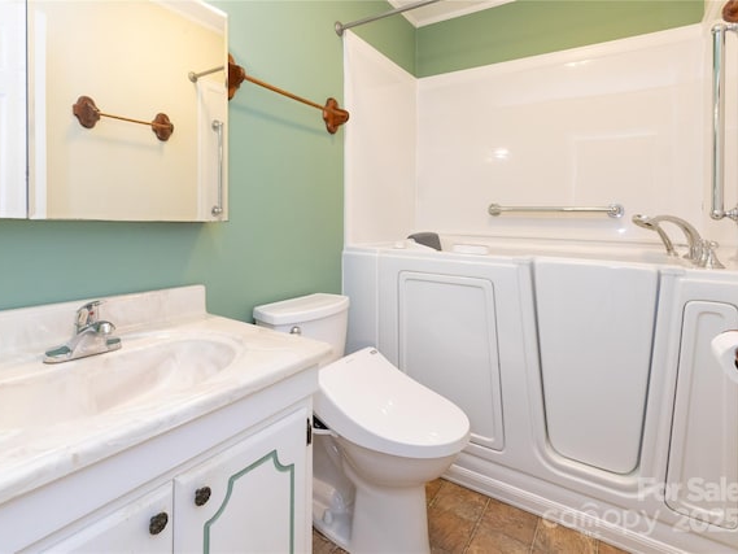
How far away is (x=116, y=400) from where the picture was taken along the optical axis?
3.05 feet

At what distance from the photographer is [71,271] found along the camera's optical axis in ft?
3.26

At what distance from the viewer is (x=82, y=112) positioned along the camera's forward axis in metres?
0.97

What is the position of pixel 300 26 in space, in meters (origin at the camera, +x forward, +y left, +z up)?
(1.66, 0.28, 1.00)

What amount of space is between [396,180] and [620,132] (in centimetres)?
112

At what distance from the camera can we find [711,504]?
1.34 m

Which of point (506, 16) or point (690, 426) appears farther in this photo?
point (506, 16)

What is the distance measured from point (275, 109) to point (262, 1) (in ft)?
1.18

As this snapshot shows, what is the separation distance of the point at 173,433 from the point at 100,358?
0.37 meters

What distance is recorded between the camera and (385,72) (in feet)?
7.40

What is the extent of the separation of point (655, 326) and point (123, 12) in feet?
5.88

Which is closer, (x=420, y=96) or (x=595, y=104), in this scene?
(x=595, y=104)

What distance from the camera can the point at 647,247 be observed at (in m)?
2.03

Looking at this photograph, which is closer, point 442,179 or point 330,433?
point 330,433

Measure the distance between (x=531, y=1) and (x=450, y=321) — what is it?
1792 mm

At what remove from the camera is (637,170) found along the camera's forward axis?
80.1 inches

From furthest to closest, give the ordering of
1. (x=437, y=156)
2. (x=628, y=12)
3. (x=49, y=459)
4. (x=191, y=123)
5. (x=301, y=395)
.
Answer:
(x=437, y=156)
(x=628, y=12)
(x=191, y=123)
(x=301, y=395)
(x=49, y=459)

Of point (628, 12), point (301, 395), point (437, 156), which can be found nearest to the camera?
point (301, 395)

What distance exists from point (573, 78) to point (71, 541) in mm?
2554

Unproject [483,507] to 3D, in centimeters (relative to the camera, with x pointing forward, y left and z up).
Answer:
(167, -45, -92)

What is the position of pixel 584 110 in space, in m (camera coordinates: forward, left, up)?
(2.14, -1.08, 0.84)

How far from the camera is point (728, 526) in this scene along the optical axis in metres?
1.33

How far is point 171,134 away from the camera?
117 cm
